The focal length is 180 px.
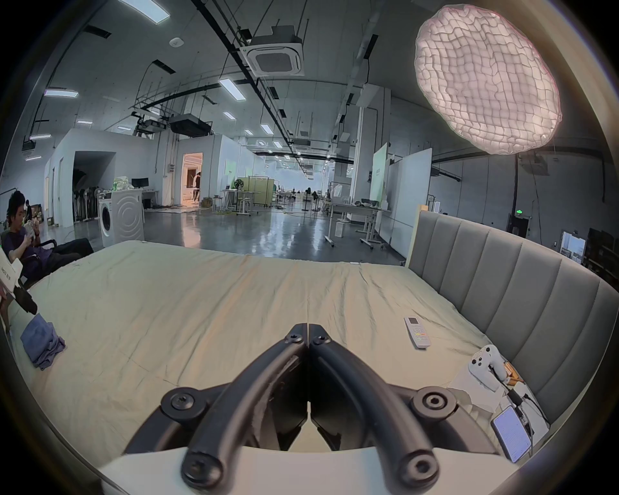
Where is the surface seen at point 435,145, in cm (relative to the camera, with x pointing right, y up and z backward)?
(538.6, 440.2, -586.2)

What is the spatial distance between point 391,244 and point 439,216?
9.000ft

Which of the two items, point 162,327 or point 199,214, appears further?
point 199,214

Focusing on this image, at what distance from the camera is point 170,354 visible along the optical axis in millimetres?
289

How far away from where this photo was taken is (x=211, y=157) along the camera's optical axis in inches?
229.76

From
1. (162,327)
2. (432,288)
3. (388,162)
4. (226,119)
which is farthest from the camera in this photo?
(226,119)

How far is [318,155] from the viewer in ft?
22.289

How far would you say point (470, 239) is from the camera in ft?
1.748

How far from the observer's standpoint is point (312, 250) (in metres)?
2.845

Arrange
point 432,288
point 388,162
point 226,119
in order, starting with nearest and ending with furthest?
1. point 432,288
2. point 388,162
3. point 226,119

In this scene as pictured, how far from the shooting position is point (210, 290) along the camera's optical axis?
57.8cm

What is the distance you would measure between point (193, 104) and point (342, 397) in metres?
8.139

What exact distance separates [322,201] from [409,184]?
4396mm

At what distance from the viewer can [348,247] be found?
10.458ft

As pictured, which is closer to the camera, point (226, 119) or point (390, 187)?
point (390, 187)

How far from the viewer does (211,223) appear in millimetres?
4012

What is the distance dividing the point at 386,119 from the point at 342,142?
83.40 inches

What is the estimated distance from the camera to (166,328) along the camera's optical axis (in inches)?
14.07

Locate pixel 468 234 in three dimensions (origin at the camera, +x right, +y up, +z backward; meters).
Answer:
(0.627, 0.052, -0.543)

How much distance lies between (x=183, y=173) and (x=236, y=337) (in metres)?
8.133

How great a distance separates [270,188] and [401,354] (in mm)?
6860

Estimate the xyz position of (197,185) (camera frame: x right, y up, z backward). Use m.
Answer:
(-4.528, 2.535, -6.242)

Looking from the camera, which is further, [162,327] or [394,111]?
[394,111]
